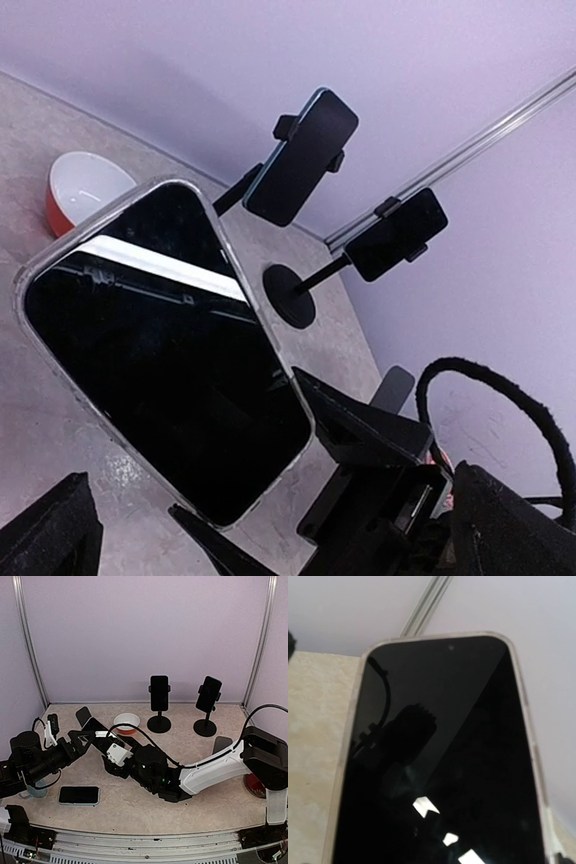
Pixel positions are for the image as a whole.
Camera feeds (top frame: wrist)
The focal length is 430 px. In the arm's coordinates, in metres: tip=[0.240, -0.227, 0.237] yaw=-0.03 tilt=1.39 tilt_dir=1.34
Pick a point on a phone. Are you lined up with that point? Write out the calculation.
Phone: pixel (165, 348)
Spot straight below the gripper: (4, 553)
Gap right in the picture ≈ -0.018 m (as if seen from straight overhead; perspective puts the point's pixel right of the landing spot)
Gap up in the picture ≈ 0.056 m
Picture right, in the arm's axes = (cos(yaw), sin(yaw)) = (cos(-0.03), sin(-0.03)) = (1.000, -0.030)
Picture up, in the arm's axes = (-sin(yaw), cos(yaw)) = (0.030, 1.000)
Move = gap right * picture right + gap up * picture up = -0.018 * (1.000, -0.030) + 0.056 * (0.030, 1.000) = (-0.016, 0.057) m
Target = tip + move = (0.240, -0.227) + (-0.016, 0.057) = (0.224, -0.170) m
Distance to move = sqrt((-0.016)^2 + 0.057^2) = 0.059 m
Lined up (within 0.02 m)? 0.059 >= 0.02, so no
